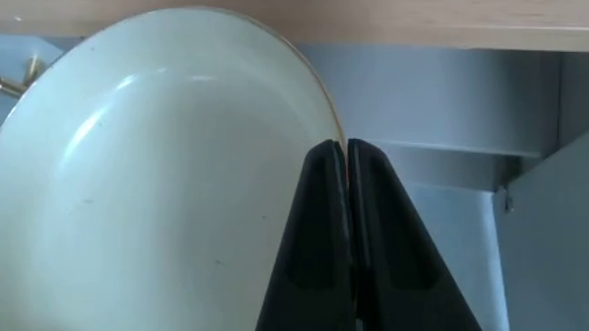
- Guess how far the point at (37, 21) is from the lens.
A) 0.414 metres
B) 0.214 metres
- B)
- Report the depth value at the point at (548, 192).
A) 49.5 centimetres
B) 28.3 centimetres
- A)
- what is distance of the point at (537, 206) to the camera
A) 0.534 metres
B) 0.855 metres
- A)
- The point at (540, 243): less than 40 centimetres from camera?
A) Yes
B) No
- B)
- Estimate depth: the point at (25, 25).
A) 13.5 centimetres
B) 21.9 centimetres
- B)
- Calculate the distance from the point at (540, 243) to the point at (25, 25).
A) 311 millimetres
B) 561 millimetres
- B)
